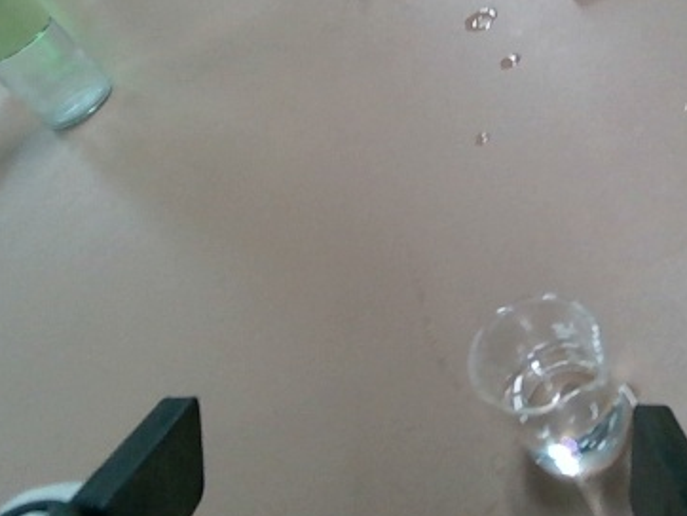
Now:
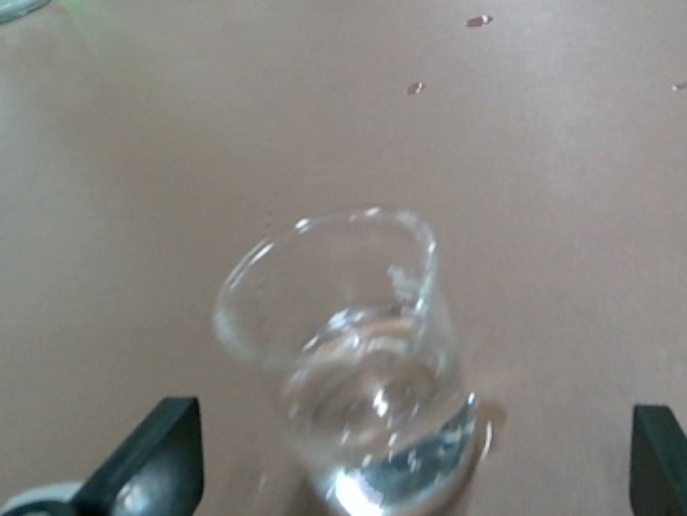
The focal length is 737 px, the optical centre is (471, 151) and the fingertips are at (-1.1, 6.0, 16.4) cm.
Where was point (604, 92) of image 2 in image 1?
[631, 119]
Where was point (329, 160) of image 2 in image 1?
[441, 218]
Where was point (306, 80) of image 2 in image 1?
[388, 144]
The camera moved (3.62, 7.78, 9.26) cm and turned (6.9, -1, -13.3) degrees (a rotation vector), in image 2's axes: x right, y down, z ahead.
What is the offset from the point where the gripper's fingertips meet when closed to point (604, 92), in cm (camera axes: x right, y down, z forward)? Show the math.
Same point in image 1: (631, 119)
Lens distortion: small
Corrected for the turn = (631, 119) rotated by (-6.9, 1, 13.3) degrees = (638, 247)
Disparity in y = 247 - 92 = 155 px
Pixels from centre = 247 - 151 = 96 px
Depth = (focal length * move down - pixels from centre * move ahead) / disparity = (737 * 7.78 - 96 * 9.26) / 155 = (5733.86 - 888.96) / 155 = 4844.9 / 155 = 31.3 cm
Right of the camera = (x - centre x) * depth / focal length = (604 - 471) * 31.3 / 737 = 5.6 cm
Down from the camera = (y - centre y) * depth / focal length = (92 - 151) * 31.3 / 737 = -2.5 cm
Offset = (right, down, depth) - fingertips = (5.6, -2.5, 31.3) - (-1.1, 6.0, 16.4) = (6.7, -8.5, 14.9) cm
Between the fingers? no
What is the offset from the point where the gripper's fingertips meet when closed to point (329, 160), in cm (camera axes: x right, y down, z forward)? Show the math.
Same point in image 1: (441, 218)
Lens distortion: small
Corrected for the turn = (441, 218) rotated by (-6.9, 1, 13.3) degrees = (428, 301)
Disparity in y = 301 - 160 = 141 px
Pixels from centre = 301 - 151 = 150 px
Depth = (focal length * move down - pixels from centre * move ahead) / disparity = (737 * 7.78 - 150 * 9.26) / 141 = (5733.86 - 1389) / 141 = 4344.86 / 141 = 30.8 cm
Right of the camera = (x - centre x) * depth / focal length = (329 - 471) * 30.8 / 737 = -5.9 cm
Down from the camera = (y - centre y) * depth / focal length = (160 - 151) * 30.8 / 737 = 0.4 cm
Offset = (right, down, depth) - fingertips = (-5.9, 0.4, 30.8) - (-1.1, 6.0, 16.4) = (-4.8, -5.6, 14.4) cm
Between the fingers? no
